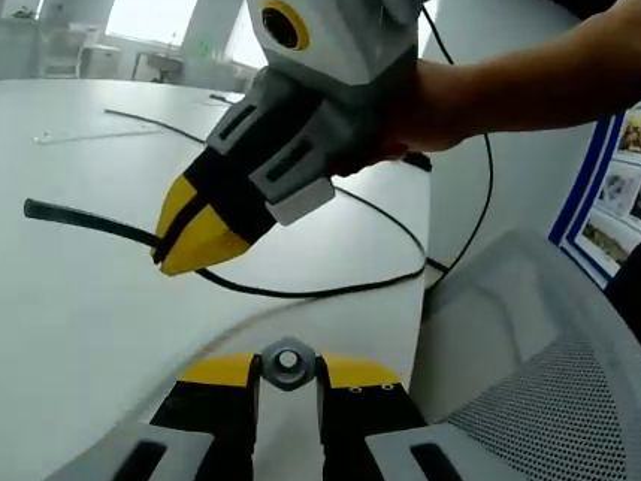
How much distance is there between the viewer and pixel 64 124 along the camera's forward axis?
41.2 cm

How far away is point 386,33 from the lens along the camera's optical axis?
108 mm

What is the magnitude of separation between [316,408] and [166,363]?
0.106 m

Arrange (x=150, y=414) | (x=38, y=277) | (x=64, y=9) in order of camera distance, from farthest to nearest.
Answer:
(x=64, y=9) > (x=38, y=277) > (x=150, y=414)

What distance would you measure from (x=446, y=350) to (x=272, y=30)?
1.120ft

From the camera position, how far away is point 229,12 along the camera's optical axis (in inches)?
98.44

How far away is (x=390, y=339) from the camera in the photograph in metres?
0.303

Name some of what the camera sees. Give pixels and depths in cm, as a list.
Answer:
- gland (287, 362): 12.4 cm

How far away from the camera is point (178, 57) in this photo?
283.2cm

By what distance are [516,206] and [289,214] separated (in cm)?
264.1

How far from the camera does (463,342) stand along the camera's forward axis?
0.317 m

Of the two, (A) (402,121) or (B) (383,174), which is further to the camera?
(B) (383,174)

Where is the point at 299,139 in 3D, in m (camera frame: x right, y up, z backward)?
(-0.010, 0.048, -0.146)

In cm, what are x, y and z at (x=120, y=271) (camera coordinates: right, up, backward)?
(-16.6, -2.9, -22.6)

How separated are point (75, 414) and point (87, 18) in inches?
233.49

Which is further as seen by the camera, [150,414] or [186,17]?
[186,17]

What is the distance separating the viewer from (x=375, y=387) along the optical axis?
0.087m

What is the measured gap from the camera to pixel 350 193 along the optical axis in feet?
2.252
